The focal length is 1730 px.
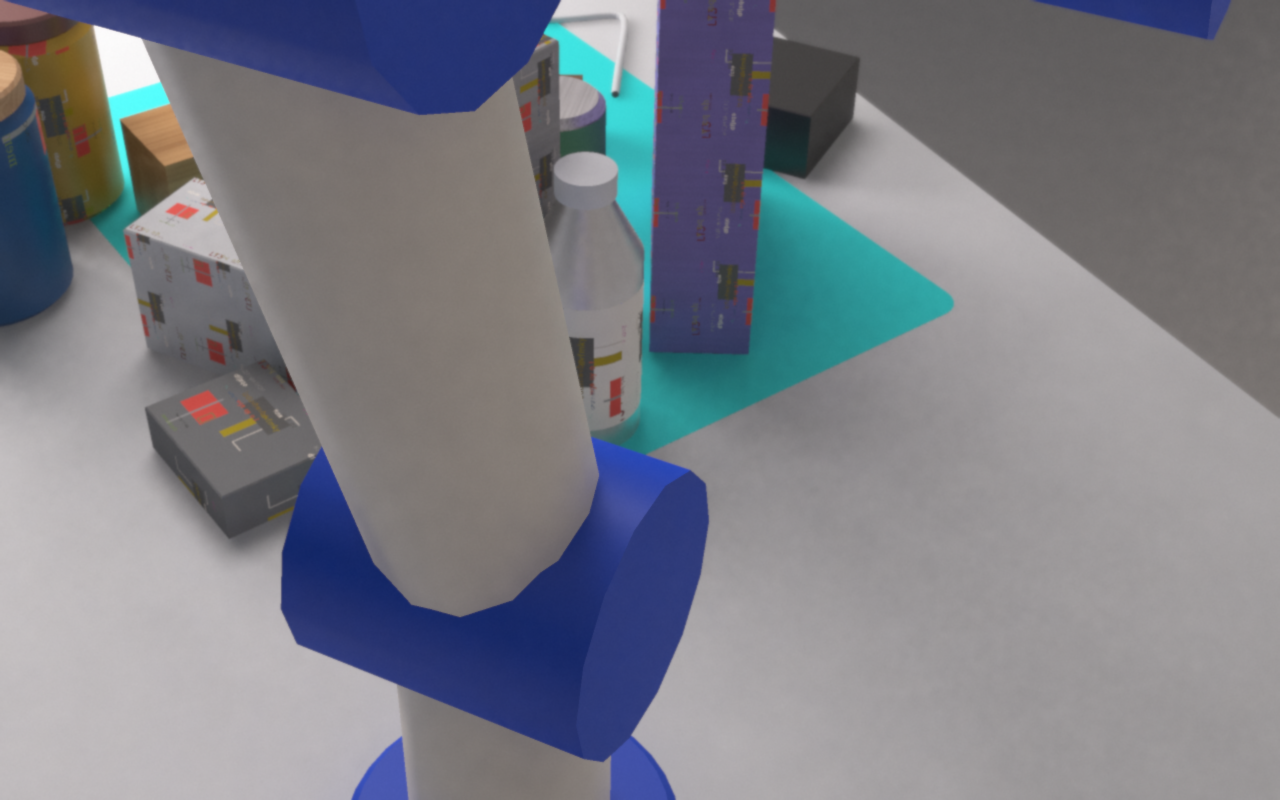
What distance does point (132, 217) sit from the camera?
3.415ft

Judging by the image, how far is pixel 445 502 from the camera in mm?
475

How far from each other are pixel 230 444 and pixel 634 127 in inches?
16.00

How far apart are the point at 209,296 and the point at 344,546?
1.268 ft

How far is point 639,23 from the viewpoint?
1.249 m

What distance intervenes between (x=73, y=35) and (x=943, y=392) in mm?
523

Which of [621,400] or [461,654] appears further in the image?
[621,400]

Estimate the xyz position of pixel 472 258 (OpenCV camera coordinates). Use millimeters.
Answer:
(-39, -33, 406)

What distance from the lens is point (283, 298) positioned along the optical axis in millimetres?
412

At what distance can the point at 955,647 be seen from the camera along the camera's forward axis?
786mm

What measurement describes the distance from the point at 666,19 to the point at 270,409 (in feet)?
0.898

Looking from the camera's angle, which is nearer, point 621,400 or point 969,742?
point 969,742

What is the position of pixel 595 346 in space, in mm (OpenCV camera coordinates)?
(-22, -26, 840)

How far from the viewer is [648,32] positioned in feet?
4.062

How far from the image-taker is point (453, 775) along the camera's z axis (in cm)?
59.2

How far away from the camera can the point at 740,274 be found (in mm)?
915

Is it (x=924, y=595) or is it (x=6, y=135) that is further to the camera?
(x=6, y=135)

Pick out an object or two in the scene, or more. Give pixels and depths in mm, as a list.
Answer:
- box [237,445]: 840 mm
